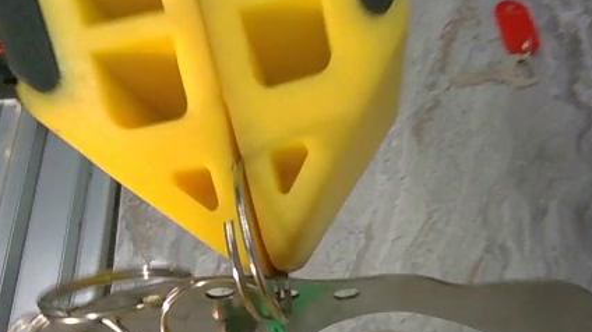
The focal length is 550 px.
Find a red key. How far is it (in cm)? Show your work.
Position in the image: (511, 14)
Opposite edges: (501, 32), (533, 22)
Size in the image = √((533 - 501)² + (32 - 22)²) = 34 px
Real size ≈ 2.2 cm
Distance from the camera = focal length · real size / size in the image = 550 · 2.2 / 34 = 35.6 cm
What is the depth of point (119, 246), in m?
0.282
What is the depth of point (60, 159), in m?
0.309
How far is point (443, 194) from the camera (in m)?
0.293
